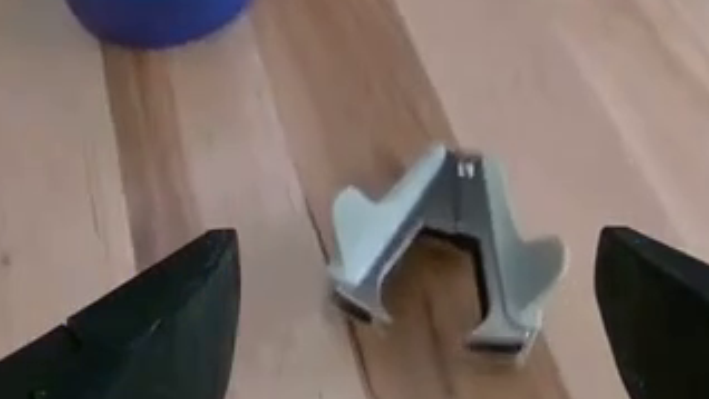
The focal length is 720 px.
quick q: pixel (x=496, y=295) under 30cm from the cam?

Yes

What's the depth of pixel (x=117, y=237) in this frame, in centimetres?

18.2cm

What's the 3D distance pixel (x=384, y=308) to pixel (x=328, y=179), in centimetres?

3.8cm

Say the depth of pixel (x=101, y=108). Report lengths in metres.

0.199m

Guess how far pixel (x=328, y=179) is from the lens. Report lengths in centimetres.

19.0cm

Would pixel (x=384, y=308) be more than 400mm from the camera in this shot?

No

